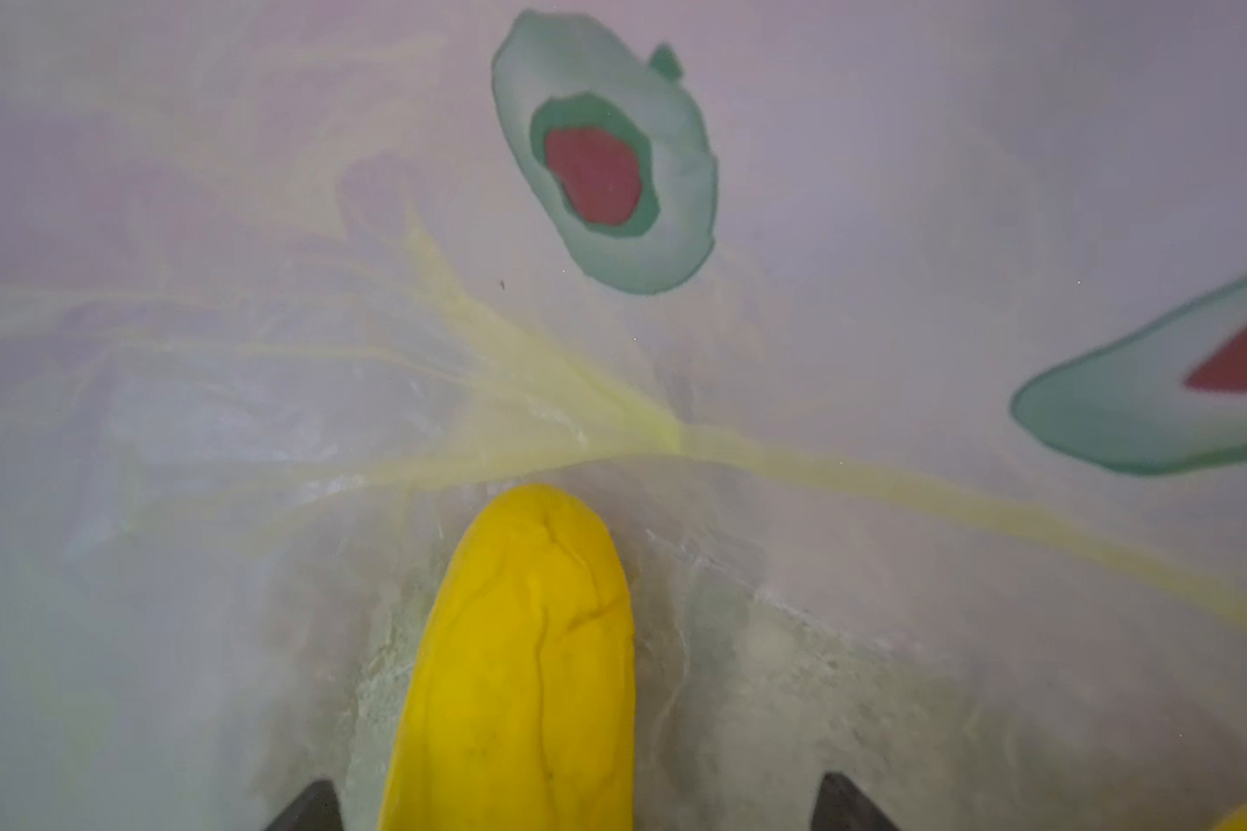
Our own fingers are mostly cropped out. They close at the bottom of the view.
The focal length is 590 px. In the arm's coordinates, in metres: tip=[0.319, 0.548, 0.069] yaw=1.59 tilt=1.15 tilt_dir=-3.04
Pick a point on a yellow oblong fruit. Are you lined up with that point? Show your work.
Yellow oblong fruit: pixel (517, 733)
Going straight down, the gripper lands at: (576, 822)
Error right in the picture ≈ -0.010 m
Error up in the picture ≈ 0.013 m
Picture right, in the arm's axes = (cos(yaw), sin(yaw)) = (cos(1.59), sin(1.59)) = (-0.019, 1.000)
Picture up, in the arm's axes = (-sin(yaw), cos(yaw)) = (-1.000, -0.019)
Move = error right * picture right + error up * picture up = -0.010 * (-0.019, 1.000) + 0.013 * (-1.000, -0.019) = (-0.013, -0.010) m
New position = tip + move = (0.319, 0.548) + (-0.013, -0.010) = (0.306, 0.538) m
Distance to move = sqrt((-0.013)^2 + (-0.010)^2) = 0.016 m
Lined up (within 0.02 m)? 0.016 < 0.02, so yes
